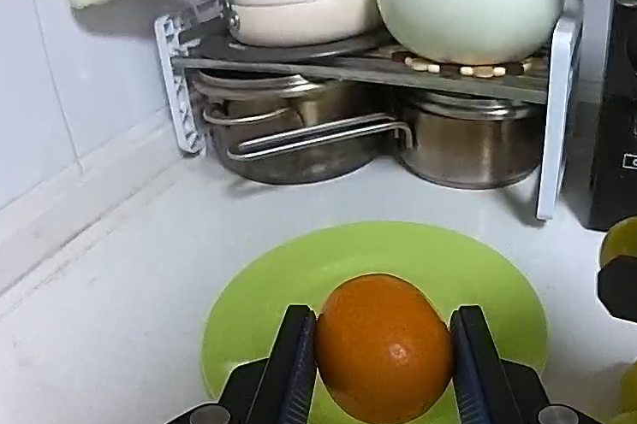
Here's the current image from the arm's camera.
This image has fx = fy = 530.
<question>Is the brown fruit at 381,337 narrow enough to fit between fingers that open to 1 centimetre? (Y/N)</question>
<answer>N</answer>
<question>If we moved the green plate at 457,271 instead of the camera, which way sideways would it need to go to be horizontally centred in the photo?</question>
<answer>left</answer>
